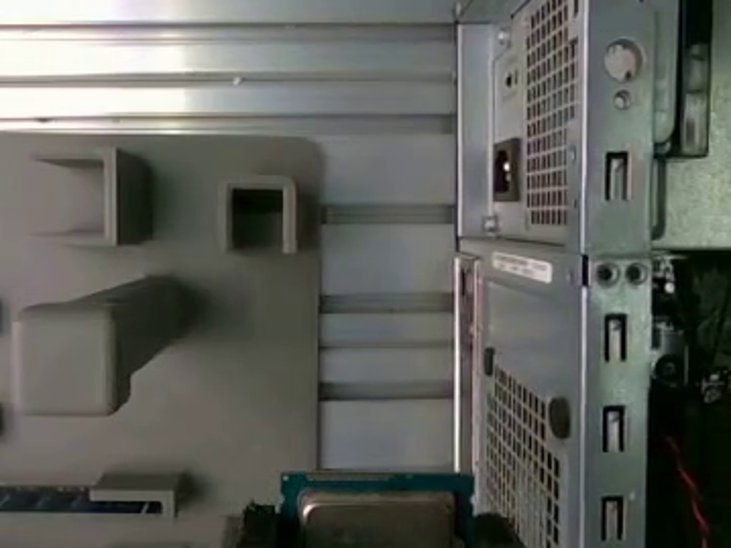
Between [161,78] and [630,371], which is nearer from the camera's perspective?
[630,371]

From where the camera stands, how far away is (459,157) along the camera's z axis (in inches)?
13.85

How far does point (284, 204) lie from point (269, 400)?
9.4cm

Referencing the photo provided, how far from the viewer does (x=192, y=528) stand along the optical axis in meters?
0.36

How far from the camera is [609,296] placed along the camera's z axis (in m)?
0.19

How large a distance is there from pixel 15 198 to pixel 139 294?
10.1 centimetres

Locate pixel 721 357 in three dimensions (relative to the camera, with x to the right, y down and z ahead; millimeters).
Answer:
(156, 37, 355)

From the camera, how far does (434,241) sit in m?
0.36

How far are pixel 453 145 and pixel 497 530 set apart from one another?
23.7 cm

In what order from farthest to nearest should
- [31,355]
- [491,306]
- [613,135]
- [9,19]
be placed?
[9,19], [491,306], [31,355], [613,135]

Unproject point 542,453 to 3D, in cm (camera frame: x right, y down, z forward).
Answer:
(5.0, 5.0, 22.7)

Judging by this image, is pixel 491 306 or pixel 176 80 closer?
pixel 491 306

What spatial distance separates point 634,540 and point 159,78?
10.45 inches

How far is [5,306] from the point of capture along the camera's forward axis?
1.135 ft

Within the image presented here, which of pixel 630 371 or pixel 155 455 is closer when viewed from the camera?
pixel 630 371

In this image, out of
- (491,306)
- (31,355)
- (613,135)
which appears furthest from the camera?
(491,306)

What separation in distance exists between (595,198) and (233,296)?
200 mm

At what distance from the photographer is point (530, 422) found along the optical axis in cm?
23.8

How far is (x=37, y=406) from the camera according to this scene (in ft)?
0.70

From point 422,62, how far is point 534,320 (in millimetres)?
164

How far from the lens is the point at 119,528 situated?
0.35 meters

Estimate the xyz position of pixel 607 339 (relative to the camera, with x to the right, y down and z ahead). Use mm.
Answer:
(57, 15, 192)

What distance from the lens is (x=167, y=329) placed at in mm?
330
